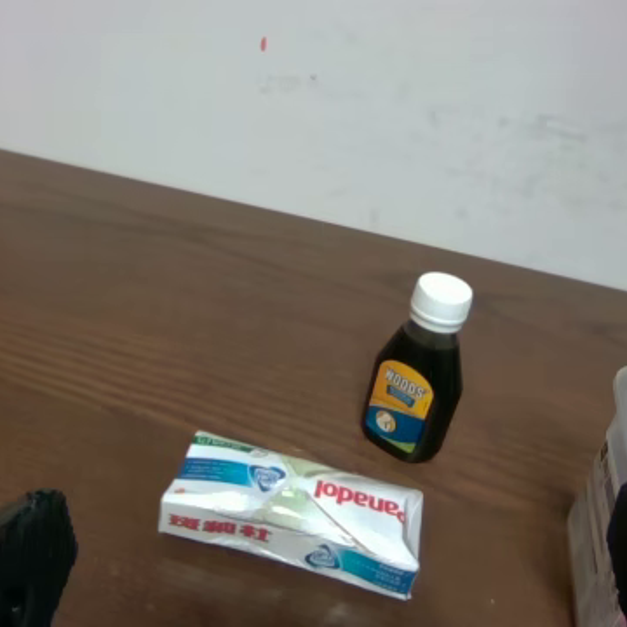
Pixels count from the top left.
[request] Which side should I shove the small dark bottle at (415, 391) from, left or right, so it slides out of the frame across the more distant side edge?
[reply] right
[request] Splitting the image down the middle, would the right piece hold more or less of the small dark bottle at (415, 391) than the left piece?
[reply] more
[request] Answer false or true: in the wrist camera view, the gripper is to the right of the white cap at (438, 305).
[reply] false
